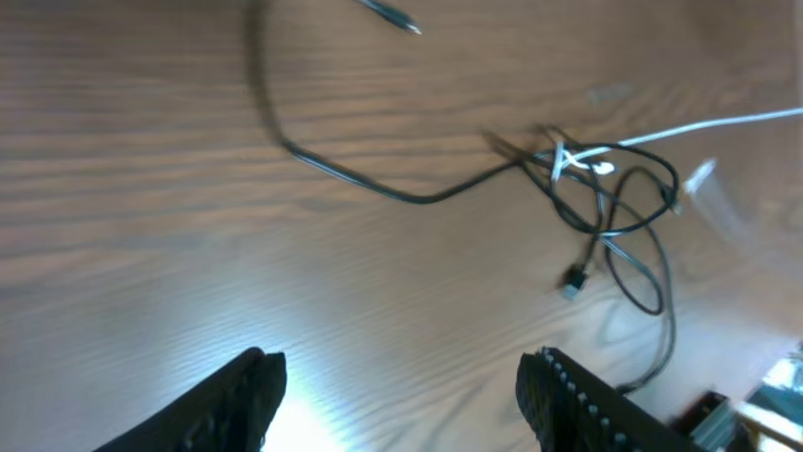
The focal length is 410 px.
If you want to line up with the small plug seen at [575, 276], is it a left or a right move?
Right.

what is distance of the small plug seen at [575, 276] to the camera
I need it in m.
0.409 metres.

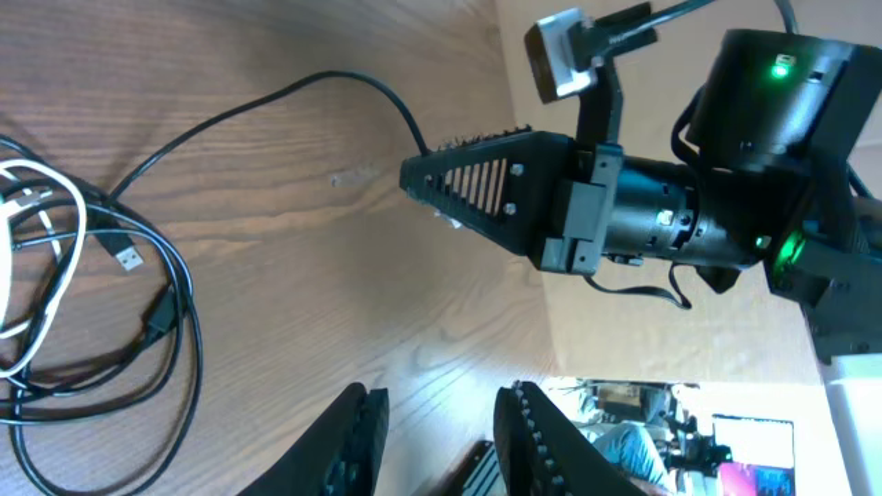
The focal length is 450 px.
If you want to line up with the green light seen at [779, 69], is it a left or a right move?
Right.

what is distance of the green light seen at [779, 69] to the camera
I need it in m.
0.205 metres.

